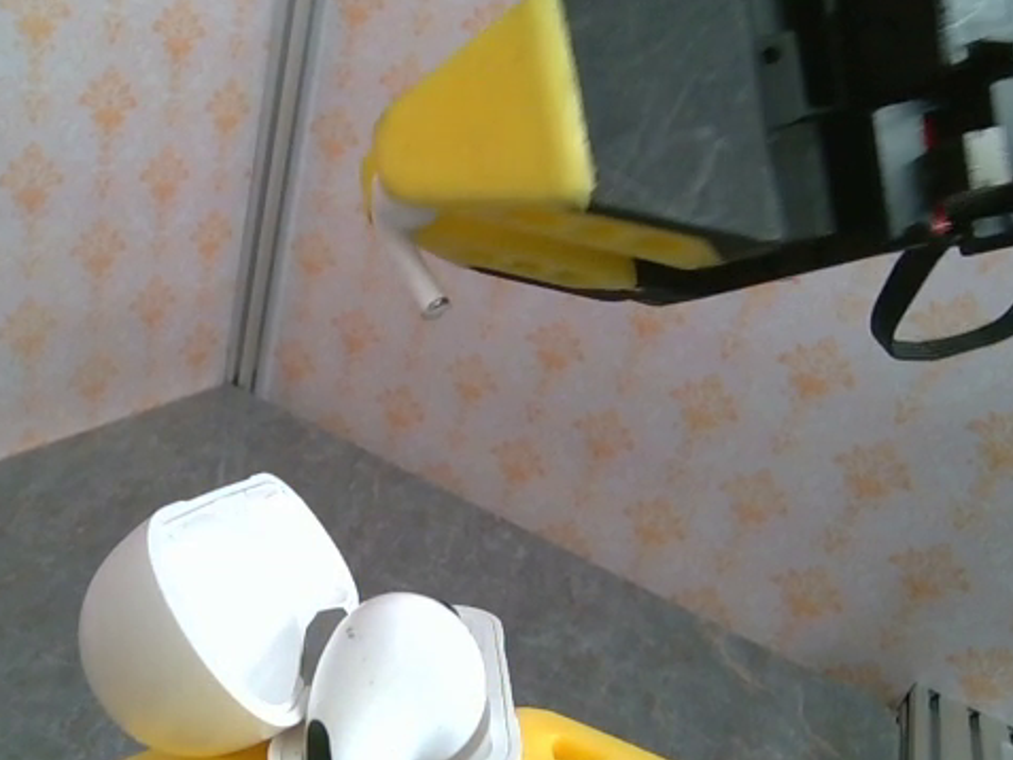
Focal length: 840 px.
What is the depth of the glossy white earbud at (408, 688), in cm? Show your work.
Actual size ≈ 1.5 cm
Opposite edges: (311, 688), (485, 688)
Apparent size = 485 − 311 = 174 px
Depth = focal length × actual size ÷ apparent size = 840 × 1.5 ÷ 174 = 7.2 cm
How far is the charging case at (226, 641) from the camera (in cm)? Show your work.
Actual size ≈ 2.2 cm
Opposite edges: (161, 511), (273, 735)
Apparent size = √((273 − 161)² + (735 − 511)²) = 250 px
Depth = focal length × actual size ÷ apparent size = 840 × 2.2 ÷ 250 = 7.4 cm
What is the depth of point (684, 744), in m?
0.574
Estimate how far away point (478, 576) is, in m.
0.701
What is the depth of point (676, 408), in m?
0.737
